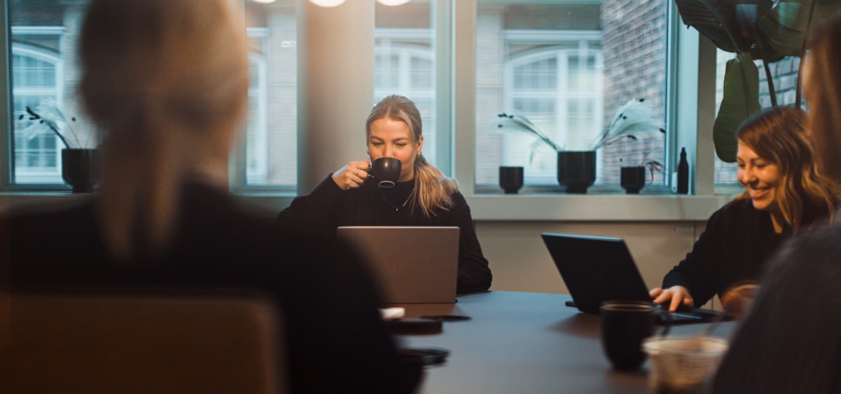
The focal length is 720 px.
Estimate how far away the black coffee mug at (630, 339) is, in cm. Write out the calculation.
Edges: (628, 302), (628, 371)
Real size ≈ 12.0 cm
Apparent size = 371 − 302 = 69 px
Distance from the camera = focal length × real size ÷ apparent size = 720 × 12.0 ÷ 69 = 125.2 cm
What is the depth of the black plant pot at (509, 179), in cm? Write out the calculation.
Edges: (511, 166), (511, 193)
Real size ≈ 15.1 cm
Apparent size = 193 − 166 = 27 px
Distance from the camera = focal length × real size ÷ apparent size = 720 × 15.1 ÷ 27 = 402.7 cm
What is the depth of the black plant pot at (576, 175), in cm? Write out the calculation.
Edges: (576, 150), (576, 193)
Real size ≈ 23.3 cm
Apparent size = 193 − 150 = 43 px
Distance from the camera = focal length × real size ÷ apparent size = 720 × 23.3 ÷ 43 = 390.1 cm
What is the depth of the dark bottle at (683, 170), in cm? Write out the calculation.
Edges: (683, 147), (682, 194)
Real size ≈ 25.6 cm
Apparent size = √((683 − 682)² + (194 − 147)²) = 47 px
Distance from the camera = focal length × real size ÷ apparent size = 720 × 25.6 ÷ 47 = 392.2 cm
